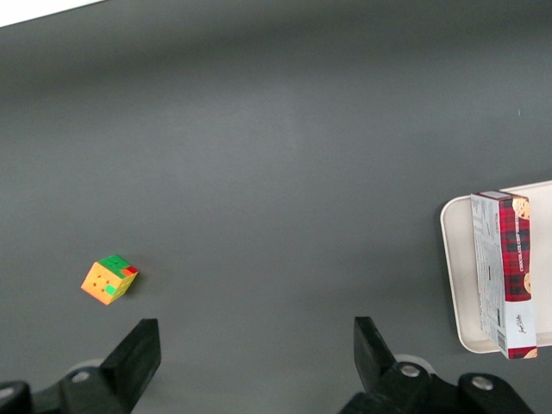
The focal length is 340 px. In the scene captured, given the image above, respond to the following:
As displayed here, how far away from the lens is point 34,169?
2.053ft

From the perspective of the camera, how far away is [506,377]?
0.555m

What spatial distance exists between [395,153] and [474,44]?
0.662 ft

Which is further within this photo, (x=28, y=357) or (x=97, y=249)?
(x=28, y=357)

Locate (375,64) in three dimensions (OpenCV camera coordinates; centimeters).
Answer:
(15.6, -23.6, 53.3)

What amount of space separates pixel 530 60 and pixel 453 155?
17.6cm

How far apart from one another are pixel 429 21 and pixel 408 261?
0.382 m

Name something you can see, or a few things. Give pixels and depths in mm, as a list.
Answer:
- red cookie box (508, 276): 450 mm
- tray (456, 259): 543 mm

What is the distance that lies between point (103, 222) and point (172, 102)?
25.6 cm

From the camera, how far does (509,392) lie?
3.60 inches

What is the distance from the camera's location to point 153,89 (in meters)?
0.582

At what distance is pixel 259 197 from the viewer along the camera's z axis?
578 millimetres

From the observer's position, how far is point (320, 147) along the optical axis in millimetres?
557

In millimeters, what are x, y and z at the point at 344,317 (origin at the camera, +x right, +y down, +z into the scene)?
(115, 184, 579)

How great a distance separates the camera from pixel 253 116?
566 mm

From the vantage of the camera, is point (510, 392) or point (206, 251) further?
point (206, 251)

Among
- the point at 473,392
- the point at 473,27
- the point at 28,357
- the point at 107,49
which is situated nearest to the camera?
the point at 473,392

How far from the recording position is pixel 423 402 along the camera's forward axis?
9.3cm
